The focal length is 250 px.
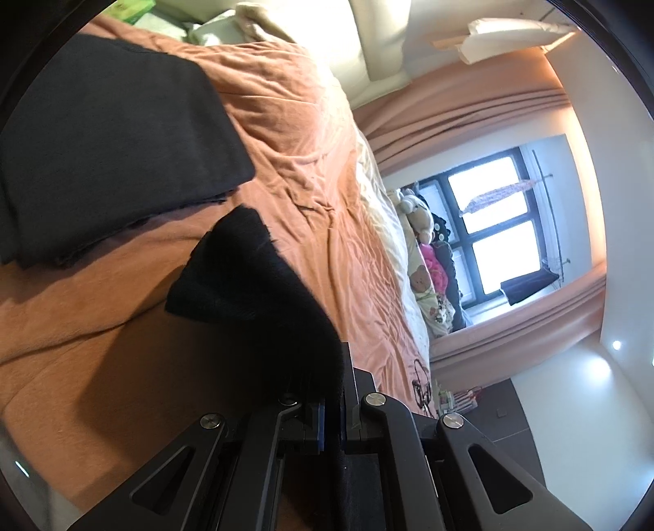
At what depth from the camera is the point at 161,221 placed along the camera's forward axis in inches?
7.58

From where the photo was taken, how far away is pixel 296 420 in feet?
0.244

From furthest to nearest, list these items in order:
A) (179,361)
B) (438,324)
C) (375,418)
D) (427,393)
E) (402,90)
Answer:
(438,324), (402,90), (427,393), (179,361), (375,418)

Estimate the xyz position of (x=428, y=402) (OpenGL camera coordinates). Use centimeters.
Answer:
(45.6, -54.9, -99.7)

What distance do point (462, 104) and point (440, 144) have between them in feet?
1.119

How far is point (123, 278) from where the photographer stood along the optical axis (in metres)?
0.143

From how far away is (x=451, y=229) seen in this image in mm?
2359

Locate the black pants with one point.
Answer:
[262,294]

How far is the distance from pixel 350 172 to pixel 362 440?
89.6 cm

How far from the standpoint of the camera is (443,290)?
184.4cm

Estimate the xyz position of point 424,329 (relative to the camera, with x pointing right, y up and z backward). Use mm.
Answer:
(646, -322, -1607)

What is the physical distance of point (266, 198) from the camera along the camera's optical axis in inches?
15.74

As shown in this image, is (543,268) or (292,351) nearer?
(292,351)

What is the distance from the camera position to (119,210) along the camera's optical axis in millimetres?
123

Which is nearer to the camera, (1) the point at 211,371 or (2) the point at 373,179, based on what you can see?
(1) the point at 211,371

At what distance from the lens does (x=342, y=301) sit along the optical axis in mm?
509

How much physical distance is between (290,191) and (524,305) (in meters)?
1.928

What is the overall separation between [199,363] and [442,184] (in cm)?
263.9
